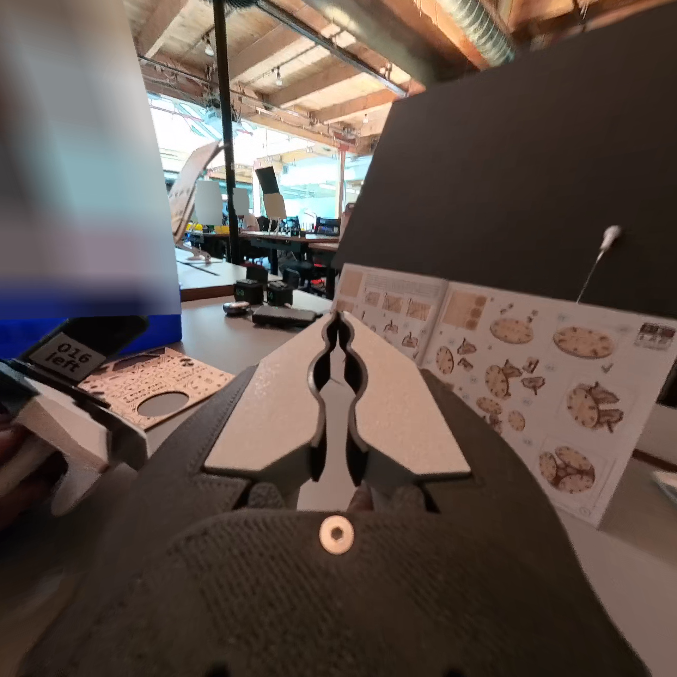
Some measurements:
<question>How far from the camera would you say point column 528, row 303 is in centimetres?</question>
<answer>26.9 cm</answer>
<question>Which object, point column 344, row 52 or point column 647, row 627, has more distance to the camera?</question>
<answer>point column 344, row 52</answer>
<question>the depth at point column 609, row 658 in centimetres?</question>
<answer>4.0 cm</answer>
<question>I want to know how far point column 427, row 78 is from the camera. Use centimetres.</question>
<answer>335.0 cm</answer>
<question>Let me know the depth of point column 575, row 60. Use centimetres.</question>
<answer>29.1 cm</answer>
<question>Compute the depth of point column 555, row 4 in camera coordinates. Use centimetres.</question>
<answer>293.5 cm</answer>
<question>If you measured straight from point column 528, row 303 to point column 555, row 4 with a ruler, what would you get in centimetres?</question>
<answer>480.2 cm</answer>
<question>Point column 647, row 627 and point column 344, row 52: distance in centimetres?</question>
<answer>528.5 cm</answer>
